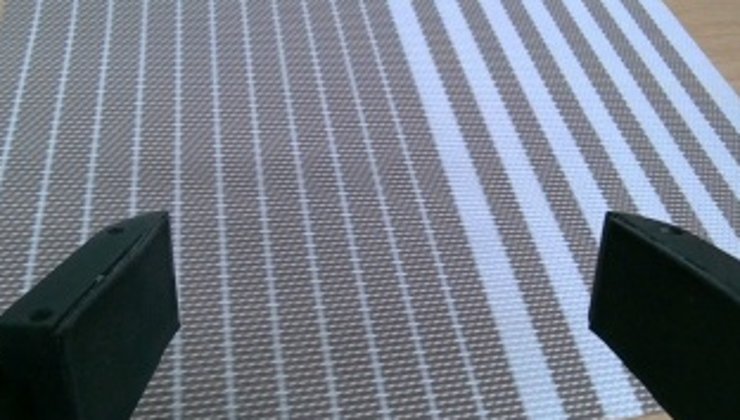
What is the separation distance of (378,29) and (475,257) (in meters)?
0.107

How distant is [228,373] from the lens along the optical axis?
0.427 feet

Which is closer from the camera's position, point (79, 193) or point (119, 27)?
point (79, 193)

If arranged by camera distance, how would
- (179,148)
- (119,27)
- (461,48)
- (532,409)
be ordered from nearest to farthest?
1. (532,409)
2. (179,148)
3. (119,27)
4. (461,48)

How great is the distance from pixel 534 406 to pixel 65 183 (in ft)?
0.491

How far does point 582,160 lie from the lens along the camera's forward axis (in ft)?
0.641

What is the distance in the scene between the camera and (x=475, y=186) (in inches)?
7.04

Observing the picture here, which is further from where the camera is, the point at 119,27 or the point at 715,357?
the point at 119,27

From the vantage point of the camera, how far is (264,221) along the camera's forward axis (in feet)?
0.512

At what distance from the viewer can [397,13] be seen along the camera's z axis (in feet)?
0.730

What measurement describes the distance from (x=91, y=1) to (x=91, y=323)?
177 millimetres

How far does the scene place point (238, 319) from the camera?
0.138 meters

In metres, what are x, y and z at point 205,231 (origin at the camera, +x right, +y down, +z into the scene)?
(-0.049, 0.006, 0.150)

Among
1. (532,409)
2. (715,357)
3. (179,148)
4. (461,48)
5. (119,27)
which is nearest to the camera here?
(715,357)

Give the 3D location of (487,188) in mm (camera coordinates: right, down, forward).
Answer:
(40, -7, 179)

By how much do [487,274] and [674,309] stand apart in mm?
84

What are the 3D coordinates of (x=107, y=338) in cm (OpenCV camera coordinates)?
(-3.6, 1.8, 6.9)

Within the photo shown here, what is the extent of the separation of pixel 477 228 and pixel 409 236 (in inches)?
0.93

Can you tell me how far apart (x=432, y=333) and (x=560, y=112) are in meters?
0.111

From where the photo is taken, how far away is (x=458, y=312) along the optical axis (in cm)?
15.3

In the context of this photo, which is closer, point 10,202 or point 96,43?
point 10,202

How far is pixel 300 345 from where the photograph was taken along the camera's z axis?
13.8 centimetres

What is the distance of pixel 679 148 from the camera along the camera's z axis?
21.0 cm
